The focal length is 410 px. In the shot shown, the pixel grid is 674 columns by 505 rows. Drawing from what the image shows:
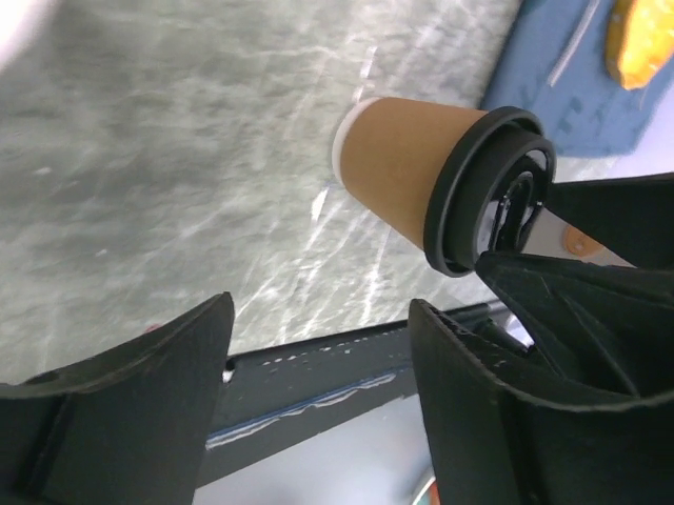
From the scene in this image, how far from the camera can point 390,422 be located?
53.8 centimetres

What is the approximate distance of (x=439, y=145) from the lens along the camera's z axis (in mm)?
190

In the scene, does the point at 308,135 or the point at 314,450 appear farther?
the point at 314,450

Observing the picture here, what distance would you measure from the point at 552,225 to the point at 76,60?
0.413 meters

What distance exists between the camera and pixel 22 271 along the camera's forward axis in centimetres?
17.3

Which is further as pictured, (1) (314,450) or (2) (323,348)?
(1) (314,450)

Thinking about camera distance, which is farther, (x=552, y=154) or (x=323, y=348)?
(x=323, y=348)

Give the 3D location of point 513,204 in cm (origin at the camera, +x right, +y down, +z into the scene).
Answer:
(8.7, -2.5, 20.1)

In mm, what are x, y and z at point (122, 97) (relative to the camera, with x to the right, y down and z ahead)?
(-86, -64, 165)

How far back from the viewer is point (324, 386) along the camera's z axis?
385 millimetres

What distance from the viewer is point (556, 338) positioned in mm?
170

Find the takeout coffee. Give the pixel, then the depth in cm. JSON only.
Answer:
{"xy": [398, 174], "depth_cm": 20.6}

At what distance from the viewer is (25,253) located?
171 millimetres

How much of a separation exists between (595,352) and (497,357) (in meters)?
0.094

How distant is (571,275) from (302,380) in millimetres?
254

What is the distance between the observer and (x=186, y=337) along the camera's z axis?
10.3 cm

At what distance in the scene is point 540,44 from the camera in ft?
1.063

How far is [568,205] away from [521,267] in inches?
3.26
